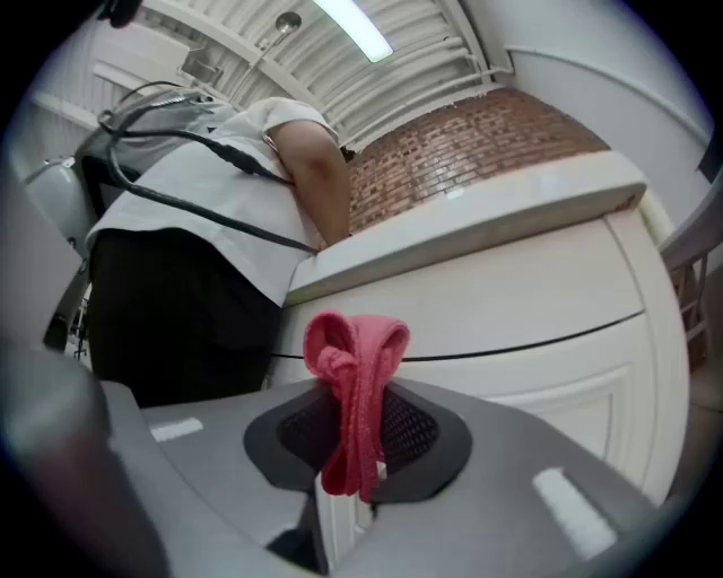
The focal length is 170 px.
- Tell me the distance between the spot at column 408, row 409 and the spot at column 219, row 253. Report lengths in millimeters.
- about 215 mm
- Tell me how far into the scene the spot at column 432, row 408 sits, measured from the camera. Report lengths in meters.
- about 0.058 m
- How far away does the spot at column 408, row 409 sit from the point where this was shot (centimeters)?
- about 6.6 cm
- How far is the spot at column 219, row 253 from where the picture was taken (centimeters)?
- about 15.0 cm
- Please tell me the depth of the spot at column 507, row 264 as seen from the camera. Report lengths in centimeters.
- about 12.2 cm
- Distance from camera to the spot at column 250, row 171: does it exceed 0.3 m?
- no
